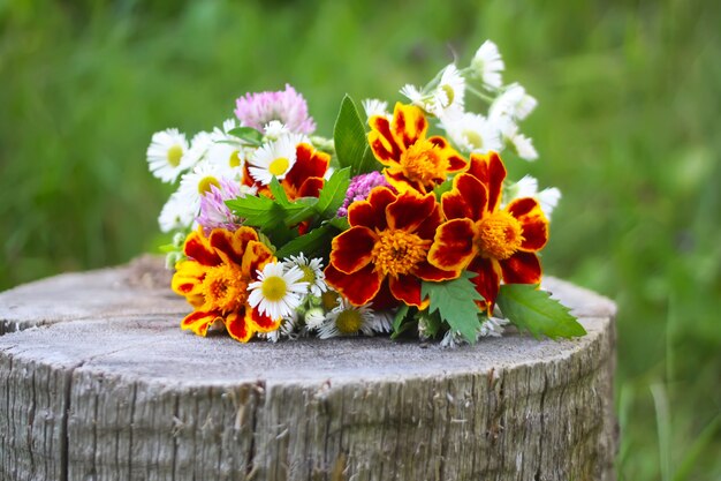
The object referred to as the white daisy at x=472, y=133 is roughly 2.7 cm long.
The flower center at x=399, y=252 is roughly 2.2 cm across.
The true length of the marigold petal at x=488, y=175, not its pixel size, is 2.2 cm.
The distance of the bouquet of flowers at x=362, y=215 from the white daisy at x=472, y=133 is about 8.2 cm.
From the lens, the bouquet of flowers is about 51.9 cm away.
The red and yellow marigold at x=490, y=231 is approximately 4.6 cm in width.
